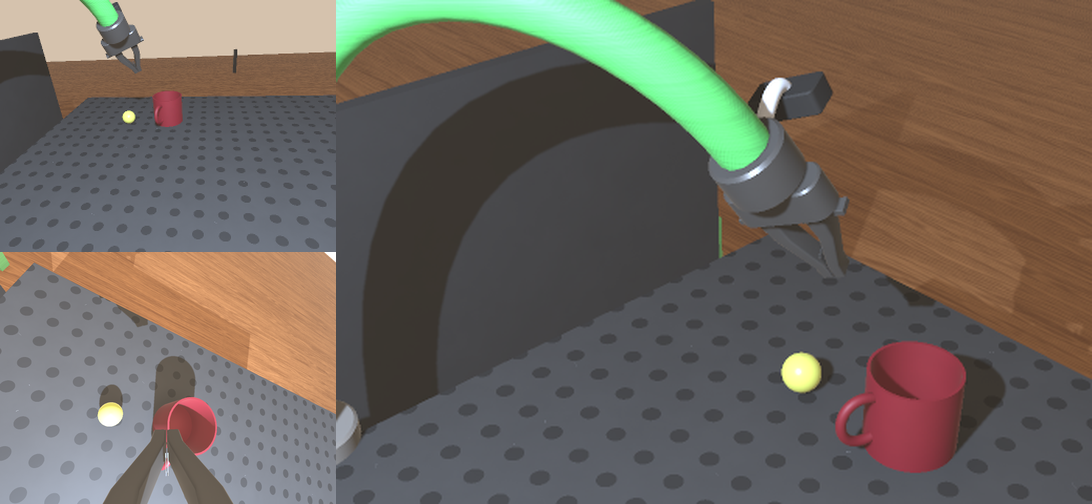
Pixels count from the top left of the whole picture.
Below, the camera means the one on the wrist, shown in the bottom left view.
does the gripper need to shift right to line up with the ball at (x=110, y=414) No
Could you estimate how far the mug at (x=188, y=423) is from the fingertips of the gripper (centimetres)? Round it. That's about 20 cm.
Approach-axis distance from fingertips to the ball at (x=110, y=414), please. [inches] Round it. It's 4 in.
